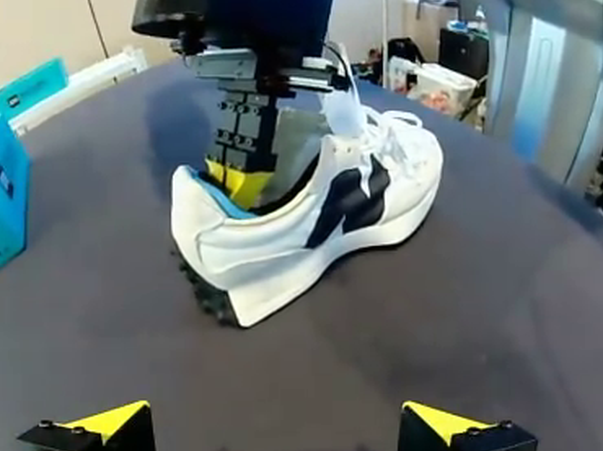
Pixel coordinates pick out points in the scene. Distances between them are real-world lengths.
The estimated distance from the spot at pixel (250, 139) to the spot at pixel (287, 365) is 159 mm.
The distance between the camera and the spot at pixel (193, 17) comes out to 135 mm.
Looking through the camera, the spot at pixel (484, 311) is about 254 mm away.
